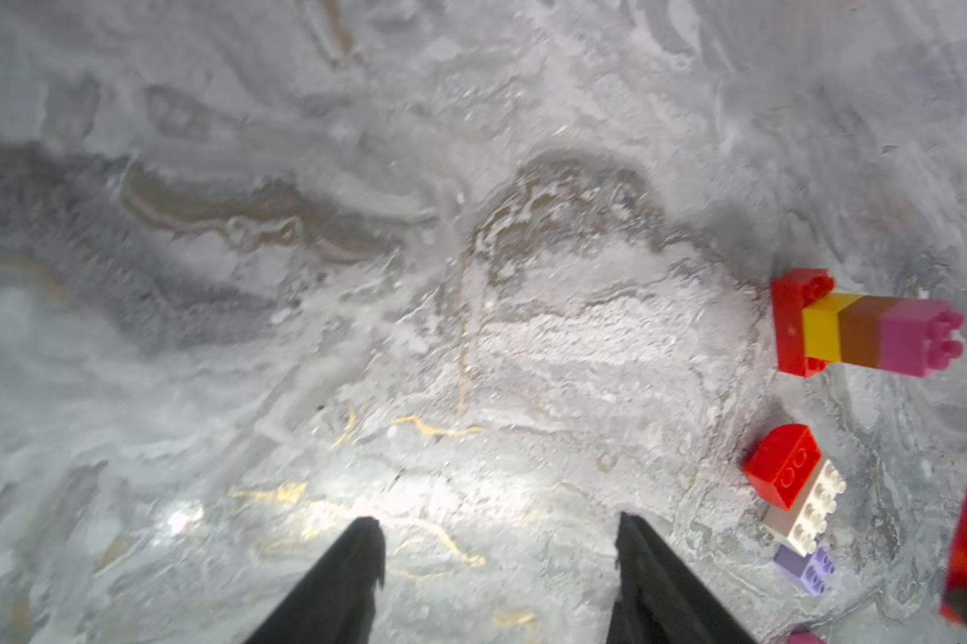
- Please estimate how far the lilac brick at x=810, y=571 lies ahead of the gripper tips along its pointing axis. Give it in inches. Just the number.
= 4.6
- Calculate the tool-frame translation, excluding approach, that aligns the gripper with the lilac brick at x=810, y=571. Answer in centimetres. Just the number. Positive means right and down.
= [23.1, 20.1]
